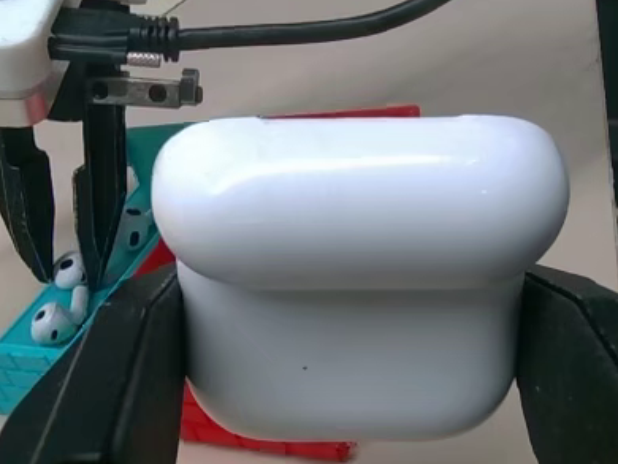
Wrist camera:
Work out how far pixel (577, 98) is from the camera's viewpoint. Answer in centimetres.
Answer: 29.2 centimetres
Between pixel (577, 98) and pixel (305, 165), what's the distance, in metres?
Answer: 0.259 metres
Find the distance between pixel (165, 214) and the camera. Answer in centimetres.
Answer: 7.2 centimetres
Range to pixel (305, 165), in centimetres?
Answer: 7.0 centimetres
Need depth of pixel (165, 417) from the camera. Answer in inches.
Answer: 3.1 inches
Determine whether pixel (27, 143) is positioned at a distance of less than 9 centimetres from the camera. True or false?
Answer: false
